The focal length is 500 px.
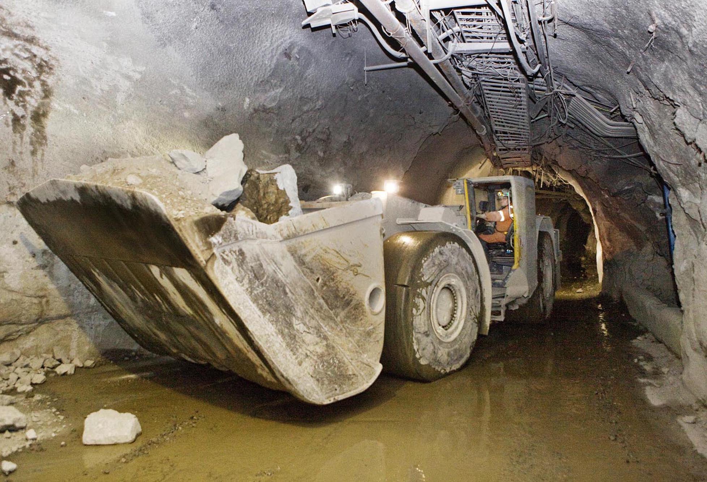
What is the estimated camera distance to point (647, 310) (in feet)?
21.8

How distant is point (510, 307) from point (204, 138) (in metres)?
4.31

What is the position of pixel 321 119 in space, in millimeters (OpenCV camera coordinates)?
(-461, -1772, 7246)

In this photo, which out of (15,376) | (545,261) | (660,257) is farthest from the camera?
(660,257)

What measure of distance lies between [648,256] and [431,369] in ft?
20.8

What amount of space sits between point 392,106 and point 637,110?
4345mm

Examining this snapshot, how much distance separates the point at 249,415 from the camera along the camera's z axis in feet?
12.0

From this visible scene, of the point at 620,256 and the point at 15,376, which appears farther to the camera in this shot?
the point at 620,256

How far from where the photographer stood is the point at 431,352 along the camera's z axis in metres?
4.20

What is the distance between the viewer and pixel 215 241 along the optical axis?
264cm

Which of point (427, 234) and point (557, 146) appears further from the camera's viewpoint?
point (557, 146)

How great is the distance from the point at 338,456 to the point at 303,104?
496 cm

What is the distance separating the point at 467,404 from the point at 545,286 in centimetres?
375

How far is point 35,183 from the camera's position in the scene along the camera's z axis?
453 centimetres

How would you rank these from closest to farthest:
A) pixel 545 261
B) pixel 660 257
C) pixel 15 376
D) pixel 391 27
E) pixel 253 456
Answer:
pixel 253 456
pixel 15 376
pixel 391 27
pixel 545 261
pixel 660 257

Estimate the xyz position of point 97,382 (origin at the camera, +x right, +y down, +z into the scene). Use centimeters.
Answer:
(-222, 122, 431)

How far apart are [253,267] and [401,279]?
1.52 m

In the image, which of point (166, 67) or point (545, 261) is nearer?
point (166, 67)

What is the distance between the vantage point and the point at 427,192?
10602mm

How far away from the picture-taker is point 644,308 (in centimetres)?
688

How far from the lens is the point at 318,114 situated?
23.5ft

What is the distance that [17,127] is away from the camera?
4391 millimetres

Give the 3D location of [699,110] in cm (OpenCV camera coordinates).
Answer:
(236, -89, 338)
